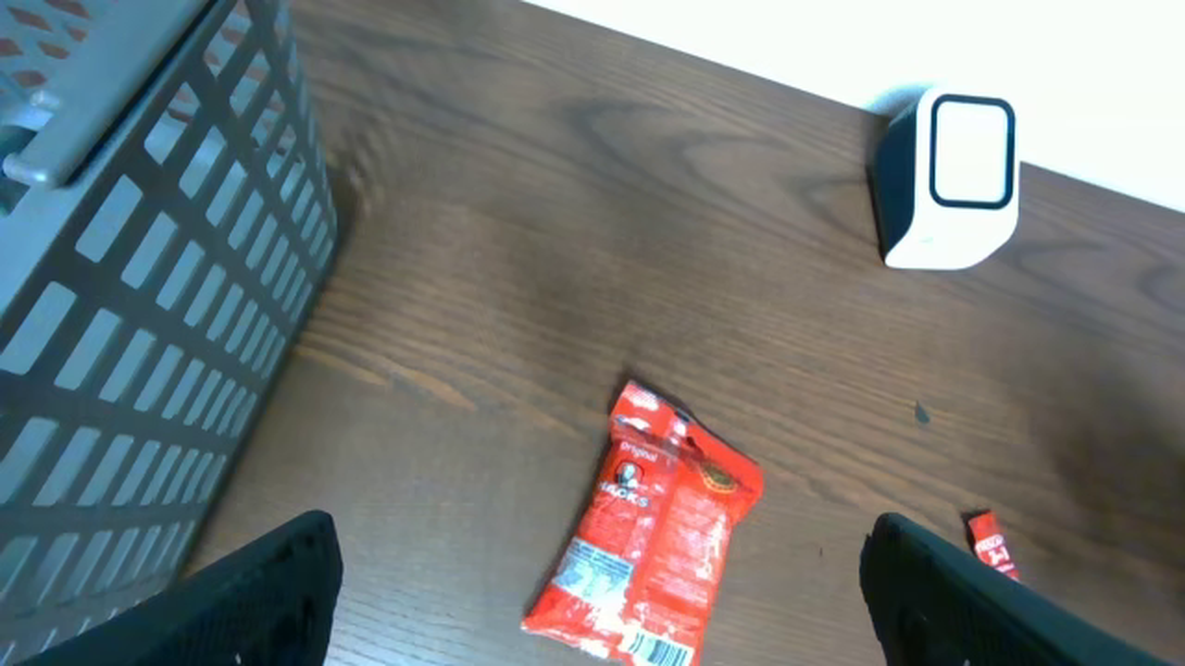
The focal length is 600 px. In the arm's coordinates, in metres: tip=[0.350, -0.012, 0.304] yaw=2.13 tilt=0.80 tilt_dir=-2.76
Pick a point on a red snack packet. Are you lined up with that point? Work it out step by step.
Red snack packet: pixel (623, 604)
Where the gripper would land if lowered vertically: (506, 539)
Gap right in the picture: about 0.069 m
Gap up in the picture: about -0.036 m
Picture right, in the arm's axes = (cos(yaw), sin(yaw)) = (cos(2.13), sin(2.13)) = (-0.531, 0.848)
Picture up, in the arm's axes = (-sin(yaw), cos(yaw)) = (-0.848, -0.531)
Move = gap right * picture right + gap up * picture up = 0.069 * (-0.531, 0.848) + (-0.036) * (-0.848, -0.531) = (-0.006, 0.078) m
Target = tip + move = (0.350, -0.012) + (-0.006, 0.078) = (0.344, 0.066) m
Distance to move = sqrt((-0.006)^2 + 0.078^2) = 0.078 m
Lined up (within 0.02 m)? 0.078 >= 0.02, so no
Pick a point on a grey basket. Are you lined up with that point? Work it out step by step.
Grey basket: pixel (171, 219)
Where the gripper would land if lowered vertically: (506, 539)
Gap right in the picture: about -0.128 m
Gap up in the picture: about 0.101 m
Picture right, in the arm's axes = (cos(yaw), sin(yaw)) = (cos(2.13), sin(2.13)) = (-0.531, 0.848)
Picture up, in the arm's axes = (-sin(yaw), cos(yaw)) = (-0.848, -0.531)
Move = gap right * picture right + gap up * picture up = -0.128 * (-0.531, 0.848) + 0.101 * (-0.848, -0.531) = (-0.018, -0.162) m
Target = tip + move = (0.350, -0.012) + (-0.018, -0.162) = (0.332, -0.174) m
Distance to move = sqrt((-0.018)^2 + (-0.162)^2) = 0.163 m
Lined up (within 0.02 m)? 0.163 >= 0.02, so no
